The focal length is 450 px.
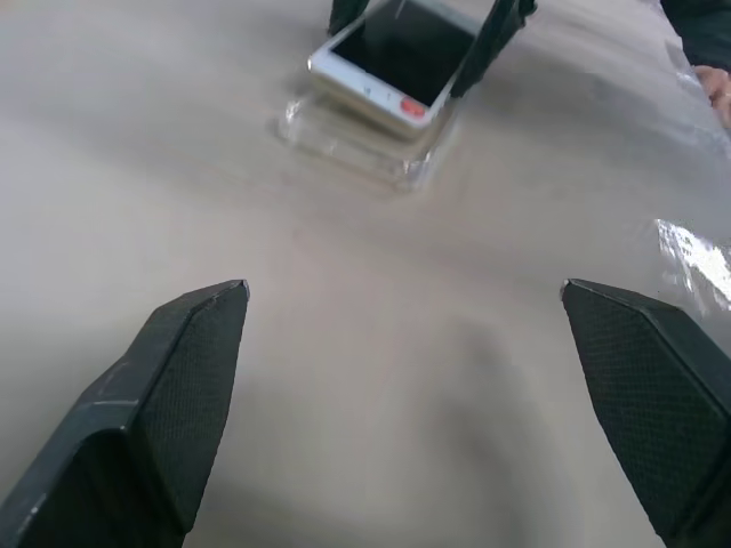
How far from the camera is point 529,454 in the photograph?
10.0cm

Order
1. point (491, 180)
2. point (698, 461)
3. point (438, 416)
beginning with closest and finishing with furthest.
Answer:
point (698, 461), point (438, 416), point (491, 180)

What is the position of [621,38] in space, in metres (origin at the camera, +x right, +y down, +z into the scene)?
(0.197, -0.183, 0.342)

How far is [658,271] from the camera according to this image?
0.16 m

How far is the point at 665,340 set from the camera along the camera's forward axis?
67mm

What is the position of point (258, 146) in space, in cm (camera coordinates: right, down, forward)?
(-3.8, -4.6, 15.8)

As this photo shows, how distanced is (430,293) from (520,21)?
0.14 m

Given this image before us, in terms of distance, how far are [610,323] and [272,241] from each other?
88mm

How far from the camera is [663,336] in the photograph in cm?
6.8

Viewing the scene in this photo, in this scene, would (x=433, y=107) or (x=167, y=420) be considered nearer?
(x=167, y=420)

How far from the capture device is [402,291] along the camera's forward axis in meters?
0.13

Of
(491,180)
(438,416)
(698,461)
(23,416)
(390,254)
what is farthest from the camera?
(491,180)

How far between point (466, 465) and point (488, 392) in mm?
19

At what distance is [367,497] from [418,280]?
2.43 inches

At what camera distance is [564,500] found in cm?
9.4

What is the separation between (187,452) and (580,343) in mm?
76

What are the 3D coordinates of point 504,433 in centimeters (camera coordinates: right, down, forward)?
(3.2, 3.6, 10.3)

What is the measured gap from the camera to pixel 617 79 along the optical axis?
28.1 cm

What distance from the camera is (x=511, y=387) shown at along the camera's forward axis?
0.11 m

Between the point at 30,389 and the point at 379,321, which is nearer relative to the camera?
the point at 30,389

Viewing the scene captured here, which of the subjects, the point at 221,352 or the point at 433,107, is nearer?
the point at 221,352

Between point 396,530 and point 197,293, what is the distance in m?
0.06

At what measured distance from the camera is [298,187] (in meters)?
0.15
